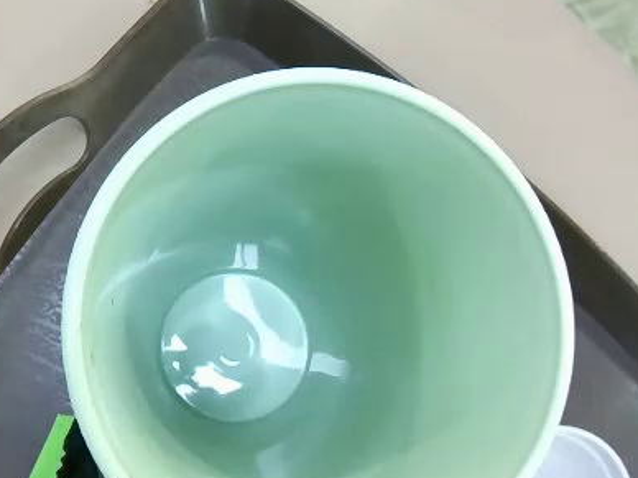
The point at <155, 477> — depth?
The distance between the lens and the point at <155, 477> is 90 mm.
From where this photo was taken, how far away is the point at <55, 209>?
The photo places the point at <55, 209> at a depth of 238 mm.
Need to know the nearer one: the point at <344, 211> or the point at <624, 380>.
Between the point at <344, 211> and the point at <624, 380>, the lens is nearest to the point at <344, 211>.
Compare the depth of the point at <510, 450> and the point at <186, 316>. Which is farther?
Measured from the camera, the farther of the point at <510, 450> and the point at <186, 316> is the point at <186, 316>.
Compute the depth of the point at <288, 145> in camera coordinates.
The range from the camera to the point at <288, 145> is 119 mm.
